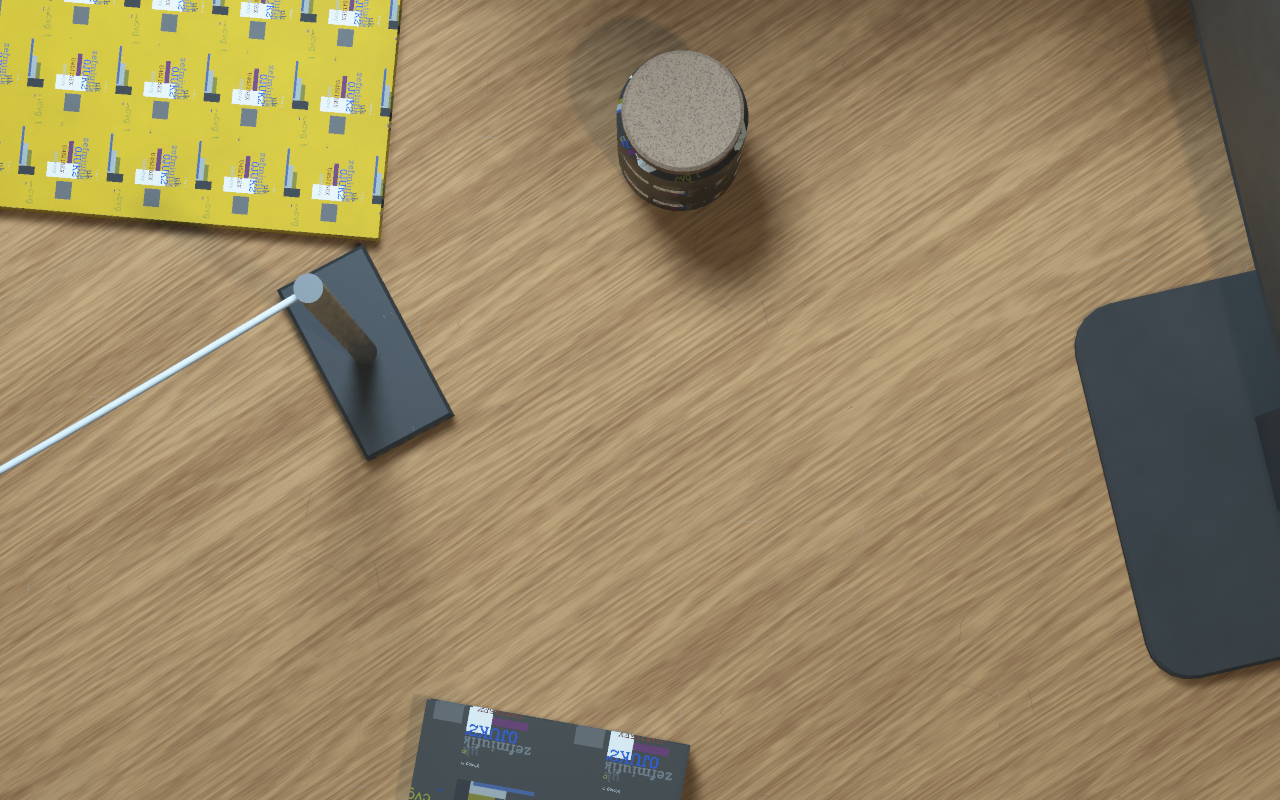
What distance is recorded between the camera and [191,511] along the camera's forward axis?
1815 mm

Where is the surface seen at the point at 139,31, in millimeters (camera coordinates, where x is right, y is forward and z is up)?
(-288, 1822, 212)

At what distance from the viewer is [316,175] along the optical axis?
1815 mm

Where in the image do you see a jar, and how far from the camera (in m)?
(681, 130), 1.694 m

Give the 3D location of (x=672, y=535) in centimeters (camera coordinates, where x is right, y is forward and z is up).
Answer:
(1.9, 181.4, -7.8)

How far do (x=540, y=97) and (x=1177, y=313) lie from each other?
38.7cm

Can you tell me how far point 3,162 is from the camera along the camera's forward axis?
1.816 m

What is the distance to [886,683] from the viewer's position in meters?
1.807

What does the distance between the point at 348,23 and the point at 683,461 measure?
1.042 feet

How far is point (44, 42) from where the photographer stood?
5.976ft

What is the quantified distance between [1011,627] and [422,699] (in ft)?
1.112

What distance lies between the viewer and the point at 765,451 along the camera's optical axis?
5.964 ft

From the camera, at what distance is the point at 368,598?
1811 mm

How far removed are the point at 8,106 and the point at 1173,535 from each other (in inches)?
28.00

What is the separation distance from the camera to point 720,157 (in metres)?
1.695
